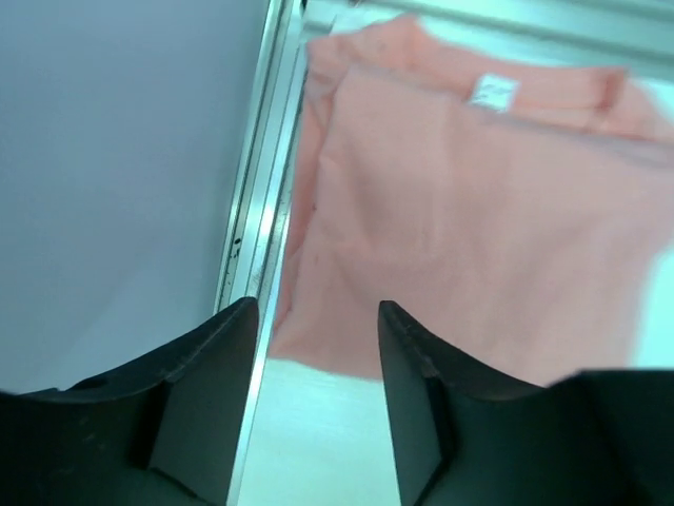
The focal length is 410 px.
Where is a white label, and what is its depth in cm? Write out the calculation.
Location: (495, 92)
Endpoints: (475, 86), (514, 98)
Apparent size = sqrt((514 - 475)^2 + (98 - 86)^2) = 41 px
Physical size ≈ 3.1 cm
Depth = focal length * physical size / apparent size = 410 * 3.1 / 41 = 31.0 cm
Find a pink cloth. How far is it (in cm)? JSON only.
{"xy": [516, 227], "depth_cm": 31.2}
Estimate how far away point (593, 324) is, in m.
0.31
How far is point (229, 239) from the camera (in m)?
0.33
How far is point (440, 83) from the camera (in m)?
0.31
